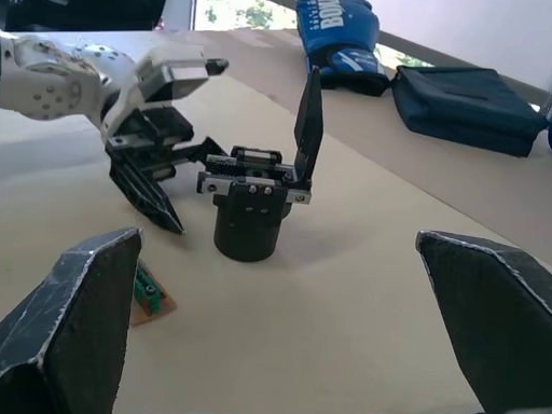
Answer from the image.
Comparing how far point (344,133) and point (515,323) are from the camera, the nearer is point (515,323).
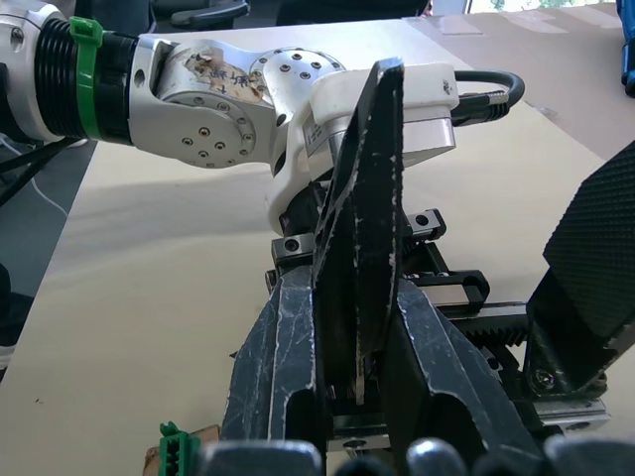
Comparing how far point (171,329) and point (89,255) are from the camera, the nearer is point (171,329).
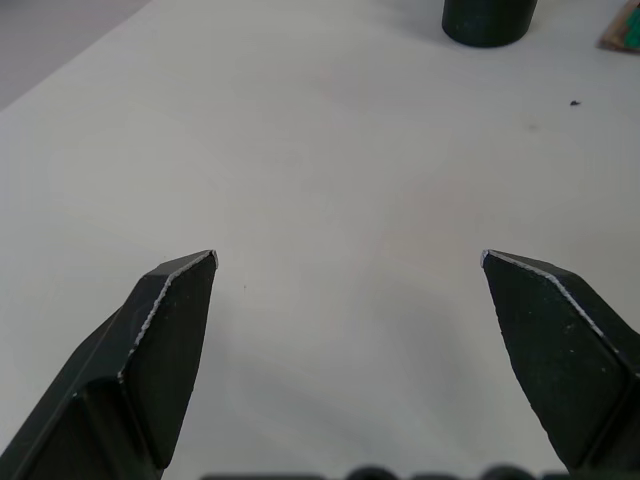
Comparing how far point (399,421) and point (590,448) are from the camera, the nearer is point (590,448).
